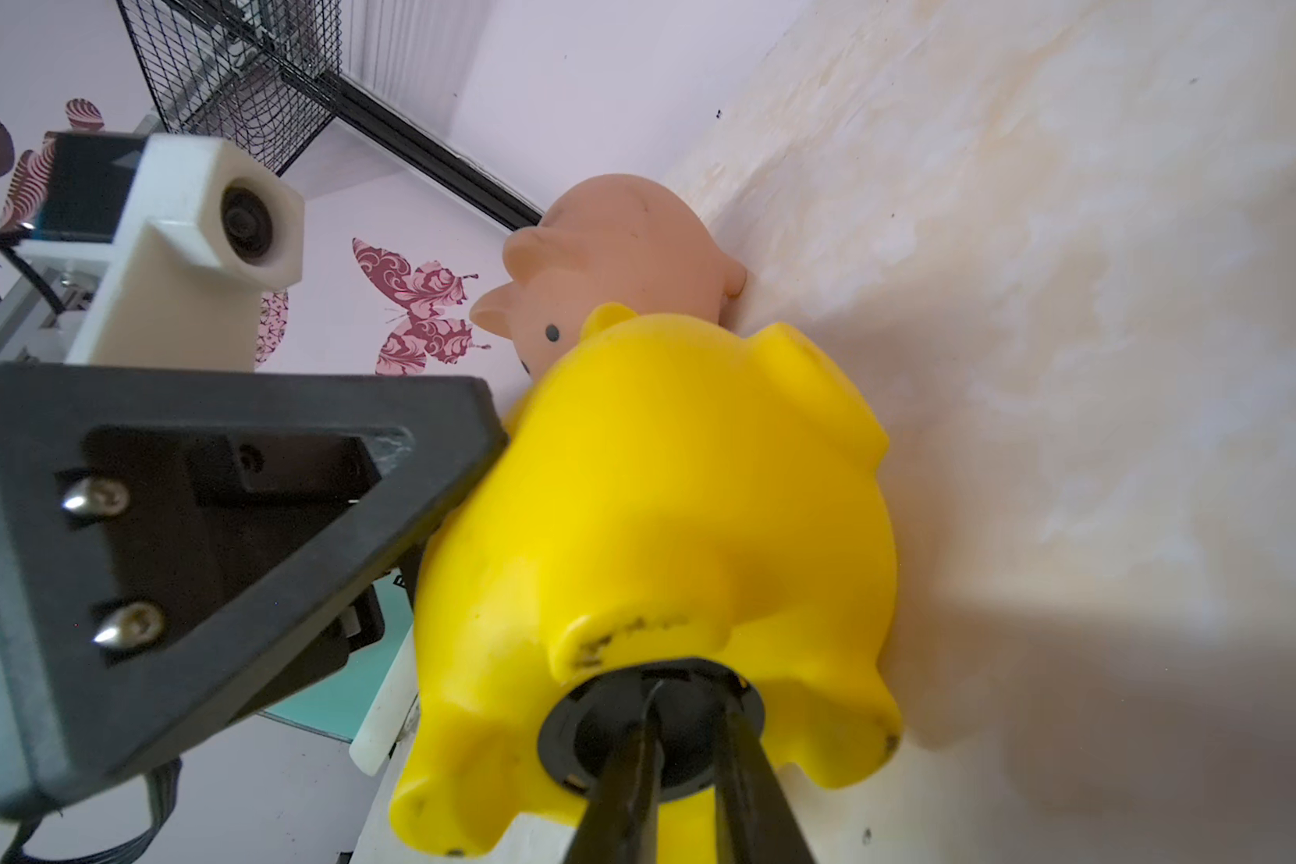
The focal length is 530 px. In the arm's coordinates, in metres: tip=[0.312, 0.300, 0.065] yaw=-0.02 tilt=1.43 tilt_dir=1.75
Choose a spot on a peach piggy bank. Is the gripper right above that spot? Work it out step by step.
Peach piggy bank: at (622, 245)
Going straight down, the gripper lands at: (687, 750)
Gap right in the picture ≈ -0.009 m
Gap up in the picture ≈ 0.196 m
Picture right, in the arm's axes = (cos(yaw), sin(yaw)) = (cos(-0.02), sin(-0.02)) = (1.000, -0.020)
Picture up, in the arm's axes = (-sin(yaw), cos(yaw)) = (0.020, 1.000)
Move = gap right · picture right + gap up · picture up = -0.009 · (1.000, -0.020) + 0.196 · (0.020, 1.000) = (-0.005, 0.196) m
Target = tip + move = (0.312, 0.300) + (-0.005, 0.196) = (0.307, 0.496) m
Length of the move = √((-0.005)² + 0.196²) = 0.196 m
Lined up (within 0.02 m)? 0.196 ≥ 0.02, so no
